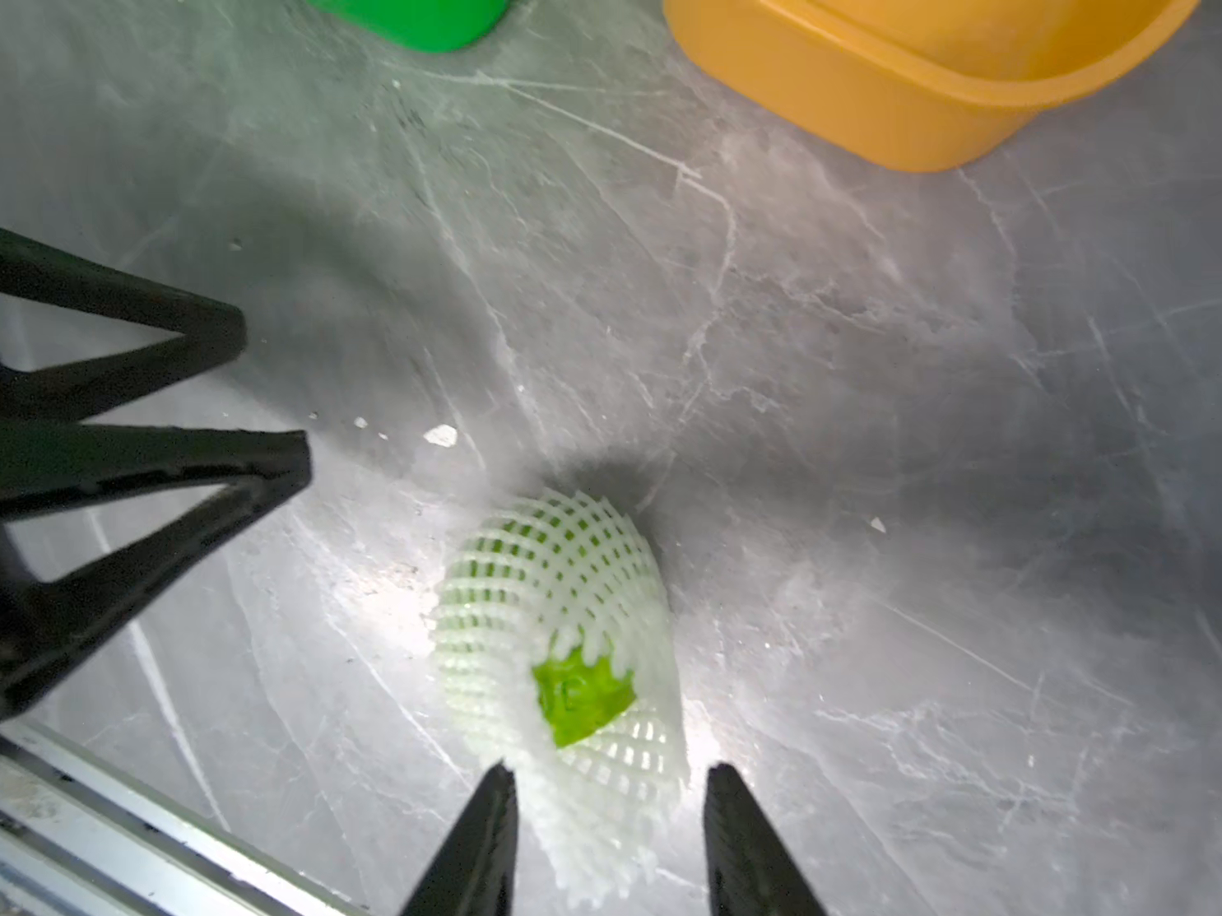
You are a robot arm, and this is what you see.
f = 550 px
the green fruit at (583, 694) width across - 0.030 meters.
